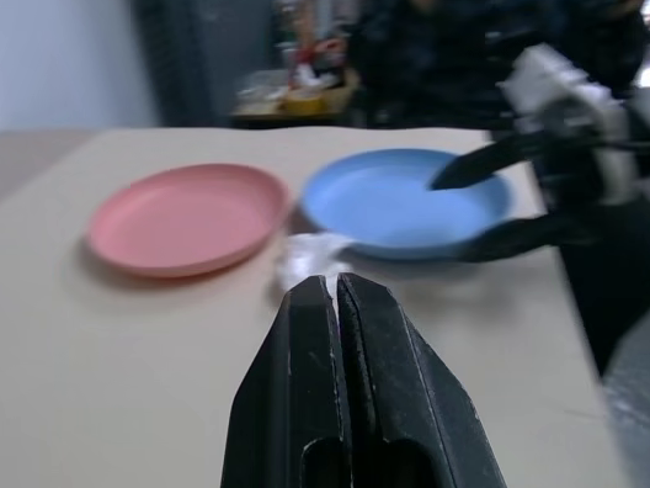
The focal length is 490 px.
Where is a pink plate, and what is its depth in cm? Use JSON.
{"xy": [185, 222], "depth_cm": 47.4}
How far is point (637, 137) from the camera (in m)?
0.29
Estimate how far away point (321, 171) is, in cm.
50.9
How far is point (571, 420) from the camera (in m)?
0.27
